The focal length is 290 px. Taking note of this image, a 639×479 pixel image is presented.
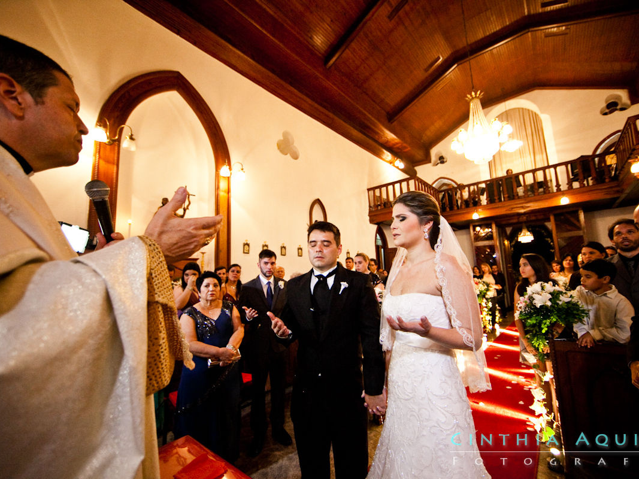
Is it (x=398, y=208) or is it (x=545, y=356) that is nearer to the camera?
(x=398, y=208)

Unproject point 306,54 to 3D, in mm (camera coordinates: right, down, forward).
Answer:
(-314, -4849, 7544)

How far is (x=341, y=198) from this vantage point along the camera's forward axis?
9.72 metres

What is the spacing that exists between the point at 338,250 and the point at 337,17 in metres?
7.38

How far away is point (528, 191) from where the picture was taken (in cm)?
1022

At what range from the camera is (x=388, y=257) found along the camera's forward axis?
11694 mm

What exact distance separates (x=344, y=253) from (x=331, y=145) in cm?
356

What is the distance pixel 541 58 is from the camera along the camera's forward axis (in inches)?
404

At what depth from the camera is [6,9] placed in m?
3.60

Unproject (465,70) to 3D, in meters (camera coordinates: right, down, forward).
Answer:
(5.50, -6.38, 10.58)

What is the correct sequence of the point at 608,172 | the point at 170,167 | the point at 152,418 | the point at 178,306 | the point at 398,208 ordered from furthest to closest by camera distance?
1. the point at 608,172
2. the point at 170,167
3. the point at 178,306
4. the point at 398,208
5. the point at 152,418

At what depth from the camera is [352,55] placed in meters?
8.13

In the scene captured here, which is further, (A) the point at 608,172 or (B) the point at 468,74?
(B) the point at 468,74

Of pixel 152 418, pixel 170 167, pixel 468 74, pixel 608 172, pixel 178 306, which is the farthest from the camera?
pixel 468 74

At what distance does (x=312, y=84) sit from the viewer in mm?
8300

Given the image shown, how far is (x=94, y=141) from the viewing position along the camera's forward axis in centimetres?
433

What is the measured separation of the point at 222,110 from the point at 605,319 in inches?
278

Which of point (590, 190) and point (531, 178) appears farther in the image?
point (531, 178)

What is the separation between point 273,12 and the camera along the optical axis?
250 inches

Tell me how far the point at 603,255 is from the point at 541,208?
7.39 metres

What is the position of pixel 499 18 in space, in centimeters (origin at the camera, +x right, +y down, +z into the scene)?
(572, -702, 888)

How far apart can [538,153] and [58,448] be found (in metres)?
15.0

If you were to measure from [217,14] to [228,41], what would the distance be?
489mm
